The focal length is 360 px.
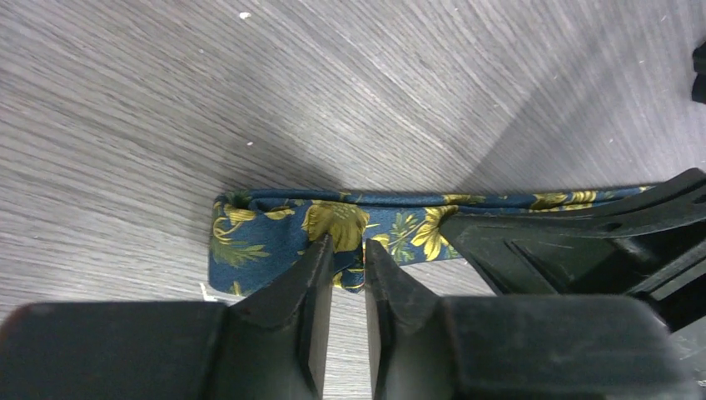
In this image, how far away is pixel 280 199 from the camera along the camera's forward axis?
0.16m

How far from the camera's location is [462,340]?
0.03 metres

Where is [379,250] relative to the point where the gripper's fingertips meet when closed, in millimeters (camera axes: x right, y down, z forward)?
(12, -1, -23)

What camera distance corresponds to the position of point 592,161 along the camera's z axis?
0.850 ft

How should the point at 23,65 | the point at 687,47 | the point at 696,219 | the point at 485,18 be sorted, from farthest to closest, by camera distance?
the point at 687,47
the point at 485,18
the point at 696,219
the point at 23,65

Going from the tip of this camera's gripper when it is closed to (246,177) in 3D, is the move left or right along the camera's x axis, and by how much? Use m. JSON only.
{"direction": "left", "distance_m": 0.042}

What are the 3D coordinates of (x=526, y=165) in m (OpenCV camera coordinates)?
(0.110, -0.023, 0.227)

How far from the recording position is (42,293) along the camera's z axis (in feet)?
0.44

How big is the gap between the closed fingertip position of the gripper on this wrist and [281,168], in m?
0.04

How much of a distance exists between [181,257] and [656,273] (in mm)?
196

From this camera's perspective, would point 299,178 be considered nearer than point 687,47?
Yes

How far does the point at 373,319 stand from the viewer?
10.4 cm

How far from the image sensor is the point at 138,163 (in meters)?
0.13

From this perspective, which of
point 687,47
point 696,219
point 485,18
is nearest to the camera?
point 696,219

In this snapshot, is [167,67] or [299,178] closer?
[167,67]

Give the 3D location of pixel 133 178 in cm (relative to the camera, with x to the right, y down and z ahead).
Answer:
(-7.9, -0.9, 12.9)

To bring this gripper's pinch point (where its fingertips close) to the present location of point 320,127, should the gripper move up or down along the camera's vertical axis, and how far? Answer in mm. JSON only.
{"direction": "up", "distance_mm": 50}

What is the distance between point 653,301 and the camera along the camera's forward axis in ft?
0.48

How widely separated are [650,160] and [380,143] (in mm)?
271

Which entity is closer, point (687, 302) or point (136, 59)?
point (136, 59)

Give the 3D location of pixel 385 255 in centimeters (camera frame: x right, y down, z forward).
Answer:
(1.1, 1.8, 12.0)

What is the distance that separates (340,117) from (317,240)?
0.176ft

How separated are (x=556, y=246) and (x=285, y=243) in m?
0.13

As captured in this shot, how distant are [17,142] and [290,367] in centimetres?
11.4

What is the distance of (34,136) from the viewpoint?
0.362 feet

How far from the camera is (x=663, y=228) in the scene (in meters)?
0.14

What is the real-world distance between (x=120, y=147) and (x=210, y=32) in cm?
5.0
